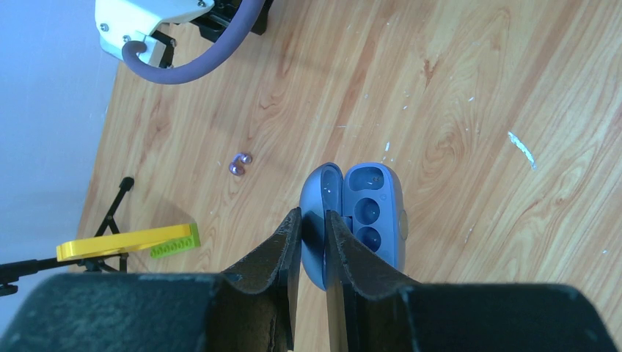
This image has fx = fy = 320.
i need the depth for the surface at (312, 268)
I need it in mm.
~138 millimeters

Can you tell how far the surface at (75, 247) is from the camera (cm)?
~32.3 centimeters

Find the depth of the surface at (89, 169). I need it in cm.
~56.2 centimeters

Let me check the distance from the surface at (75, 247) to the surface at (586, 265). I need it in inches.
~17.7 inches

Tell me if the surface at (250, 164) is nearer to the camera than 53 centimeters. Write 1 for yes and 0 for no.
1

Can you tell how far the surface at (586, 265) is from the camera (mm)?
~219 millimeters

